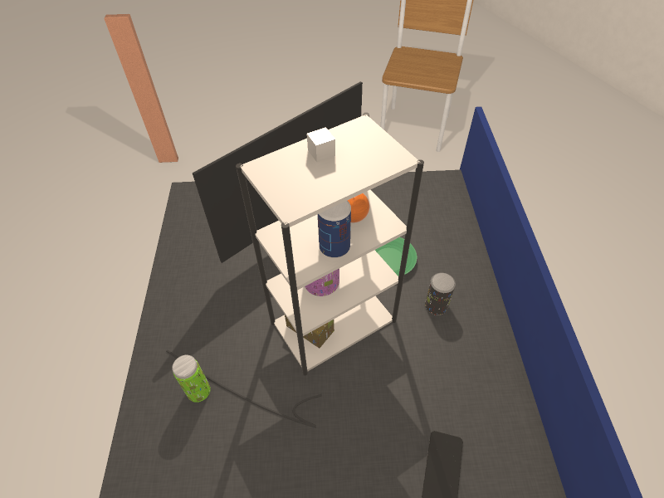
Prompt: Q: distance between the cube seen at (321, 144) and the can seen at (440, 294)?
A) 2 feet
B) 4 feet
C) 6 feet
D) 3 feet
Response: A

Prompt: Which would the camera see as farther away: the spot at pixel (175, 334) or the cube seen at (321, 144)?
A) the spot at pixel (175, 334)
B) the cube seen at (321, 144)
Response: A

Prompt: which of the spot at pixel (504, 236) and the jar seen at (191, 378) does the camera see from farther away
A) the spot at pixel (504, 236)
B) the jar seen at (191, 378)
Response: A

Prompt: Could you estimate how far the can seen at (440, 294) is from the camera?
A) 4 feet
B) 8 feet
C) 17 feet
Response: A

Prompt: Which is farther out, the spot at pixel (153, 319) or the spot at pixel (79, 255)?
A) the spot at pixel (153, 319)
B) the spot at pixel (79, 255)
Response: B

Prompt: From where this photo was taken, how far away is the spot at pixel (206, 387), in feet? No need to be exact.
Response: 4 feet

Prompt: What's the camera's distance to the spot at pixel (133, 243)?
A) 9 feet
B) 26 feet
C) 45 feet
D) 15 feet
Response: A

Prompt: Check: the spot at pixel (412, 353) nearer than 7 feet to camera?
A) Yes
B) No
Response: A

